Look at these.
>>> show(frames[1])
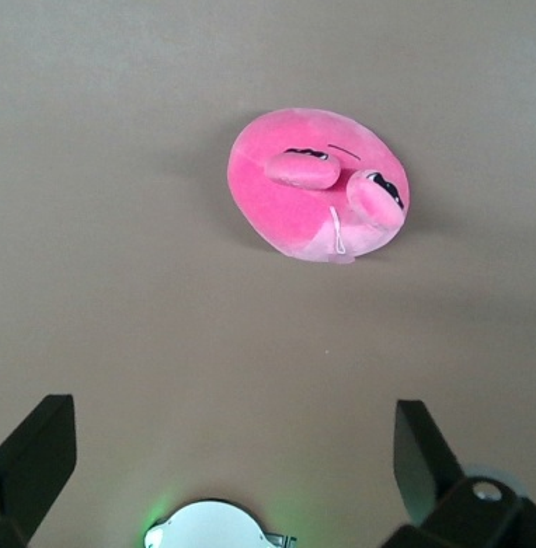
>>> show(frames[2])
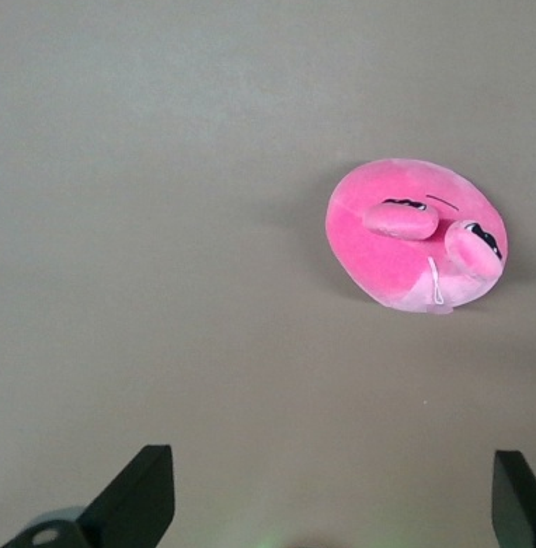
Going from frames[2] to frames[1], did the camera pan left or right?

right

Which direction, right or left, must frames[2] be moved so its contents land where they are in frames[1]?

left

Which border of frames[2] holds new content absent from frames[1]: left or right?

left

